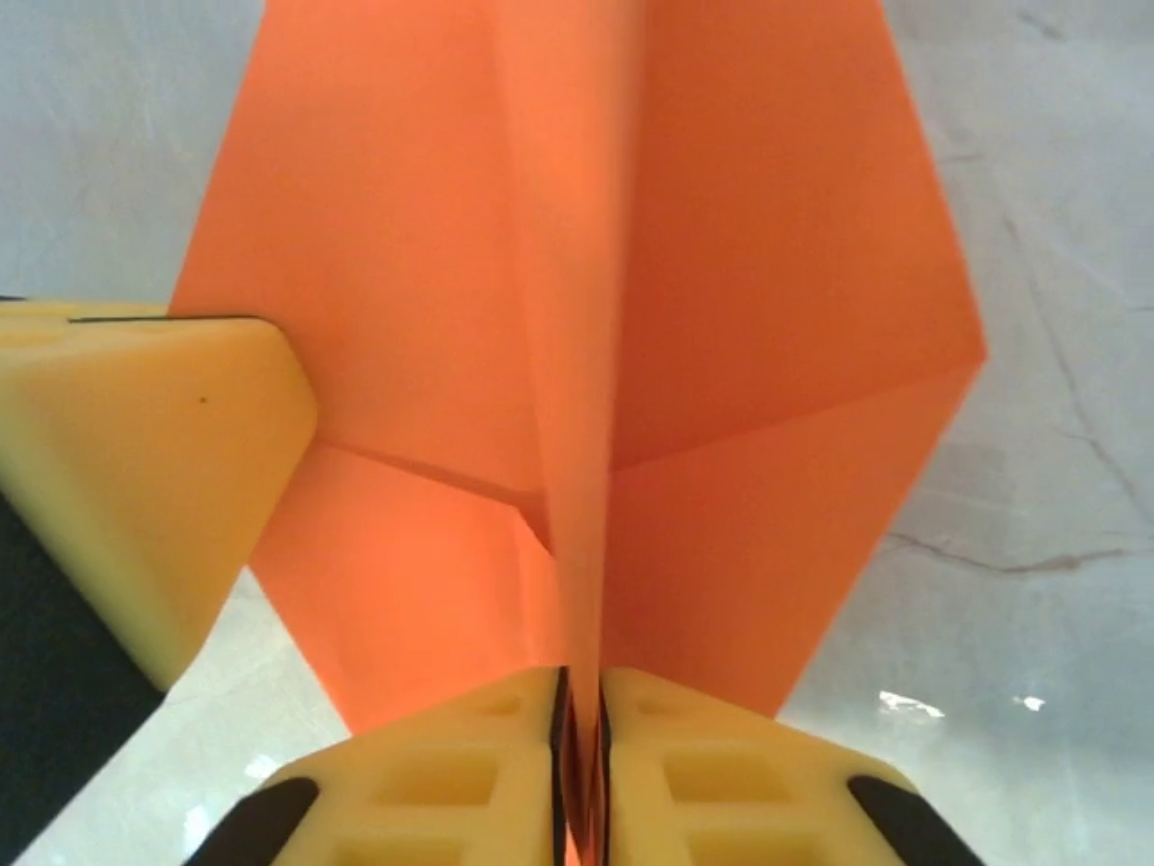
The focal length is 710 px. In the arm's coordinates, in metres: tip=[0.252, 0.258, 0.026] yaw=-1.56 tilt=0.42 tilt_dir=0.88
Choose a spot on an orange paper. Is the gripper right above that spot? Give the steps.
Orange paper: pixel (606, 269)
Spot straight below the gripper: (610, 651)
Gap right in the picture ≈ 0.001 m
Gap up in the picture ≈ 0.056 m
Picture right, in the arm's axes = (cos(yaw), sin(yaw)) = (cos(-1.56), sin(-1.56)) = (0.011, -1.000)
Picture up, in the arm's axes = (-sin(yaw), cos(yaw)) = (1.000, 0.011)
Move = gap right × picture right + gap up × picture up = 0.001 × (0.011, -1.000) + 0.056 × (1.000, 0.011) = (0.056, 0.000) m
New position = tip + move = (0.252, 0.258) + (0.056, 0.000) = (0.308, 0.258) m
Length of the move = √(0.056² + 0.000²) = 0.056 m
Lined up (within 0.02 m)? 0.056 ≥ 0.02, so no
